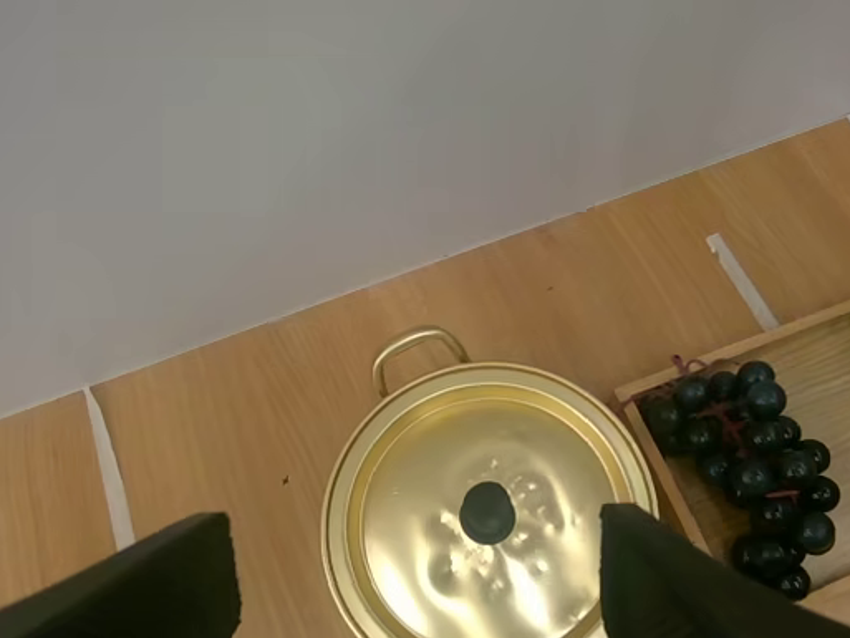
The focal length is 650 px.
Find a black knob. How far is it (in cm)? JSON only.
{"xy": [486, 512], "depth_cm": 31.1}
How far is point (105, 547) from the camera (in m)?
0.401
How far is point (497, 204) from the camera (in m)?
0.447
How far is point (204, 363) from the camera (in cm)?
44.9
